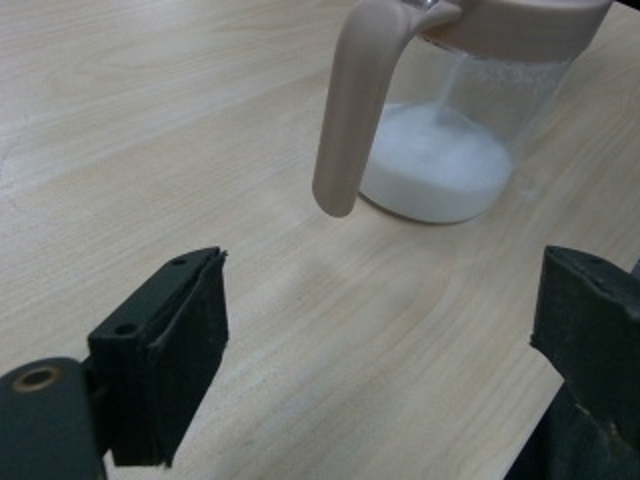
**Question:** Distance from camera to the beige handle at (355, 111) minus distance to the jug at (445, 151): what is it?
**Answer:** -1.4 inches

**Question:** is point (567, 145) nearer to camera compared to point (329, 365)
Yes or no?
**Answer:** no

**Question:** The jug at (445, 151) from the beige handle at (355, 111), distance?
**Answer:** 2.0 inches

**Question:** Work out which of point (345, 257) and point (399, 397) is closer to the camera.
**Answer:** point (399, 397)

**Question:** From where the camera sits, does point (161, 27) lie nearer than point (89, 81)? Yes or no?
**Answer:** no

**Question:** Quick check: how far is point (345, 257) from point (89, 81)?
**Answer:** 6.3 inches

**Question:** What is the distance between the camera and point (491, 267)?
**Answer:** 6.8 inches

